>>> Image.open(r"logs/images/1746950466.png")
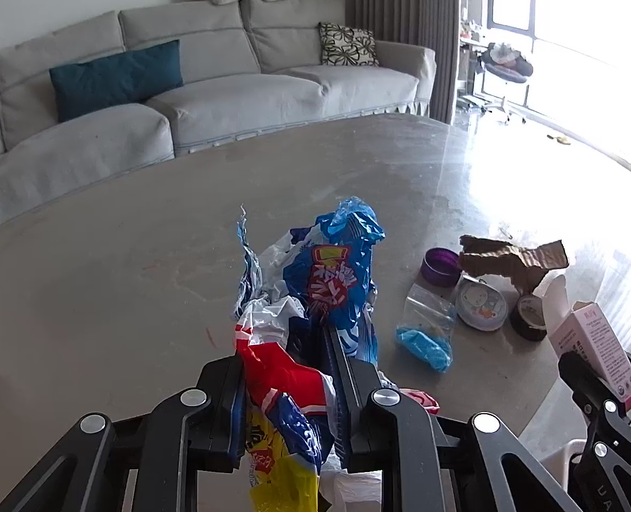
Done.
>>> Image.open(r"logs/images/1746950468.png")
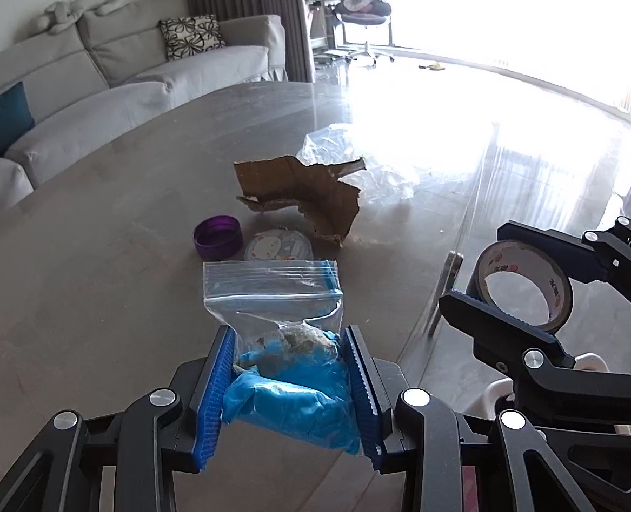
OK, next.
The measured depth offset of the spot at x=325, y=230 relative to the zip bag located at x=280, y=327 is 6.3 inches.
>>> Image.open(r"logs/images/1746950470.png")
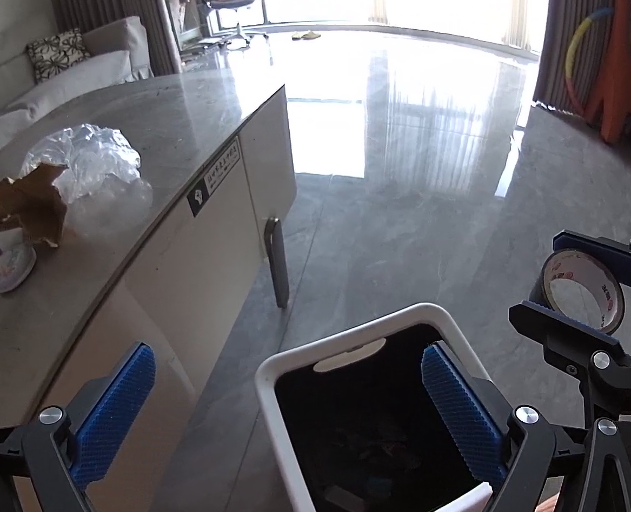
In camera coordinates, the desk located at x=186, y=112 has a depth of 16.2 inches.
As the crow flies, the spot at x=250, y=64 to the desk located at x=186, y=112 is 84.5 inches.
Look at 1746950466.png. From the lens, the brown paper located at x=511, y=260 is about 10.8 inches away.
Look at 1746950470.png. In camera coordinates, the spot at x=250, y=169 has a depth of 16.4 inches.
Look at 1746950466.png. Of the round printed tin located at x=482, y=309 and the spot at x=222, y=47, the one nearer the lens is the round printed tin located at x=482, y=309.
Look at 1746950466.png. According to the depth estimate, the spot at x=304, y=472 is 2.9 inches from the camera.
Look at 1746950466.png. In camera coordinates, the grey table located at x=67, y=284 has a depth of 12.2 inches.
